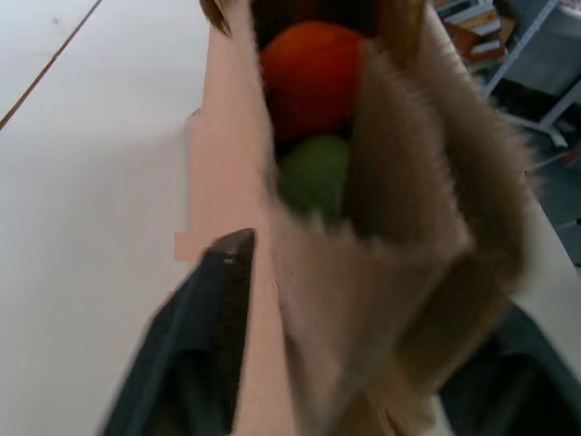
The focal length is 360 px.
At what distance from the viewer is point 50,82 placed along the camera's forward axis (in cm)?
23.1

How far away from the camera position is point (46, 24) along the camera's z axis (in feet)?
0.856

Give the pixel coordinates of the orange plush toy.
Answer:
(313, 72)

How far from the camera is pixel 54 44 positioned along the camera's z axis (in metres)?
0.252

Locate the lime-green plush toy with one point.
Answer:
[313, 173]

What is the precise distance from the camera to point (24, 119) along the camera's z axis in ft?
0.691

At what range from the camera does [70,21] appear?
27.0 cm

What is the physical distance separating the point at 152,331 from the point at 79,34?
0.933 feet

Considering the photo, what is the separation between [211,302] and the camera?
0.065m

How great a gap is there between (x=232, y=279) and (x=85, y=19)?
300 millimetres

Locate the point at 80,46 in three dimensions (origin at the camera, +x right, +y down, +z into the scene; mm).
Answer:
(-148, -124, 257)

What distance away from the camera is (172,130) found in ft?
0.760

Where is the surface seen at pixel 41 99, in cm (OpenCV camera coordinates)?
(-15.2, -7.5, 22.2)

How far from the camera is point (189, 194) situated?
0.673 ft
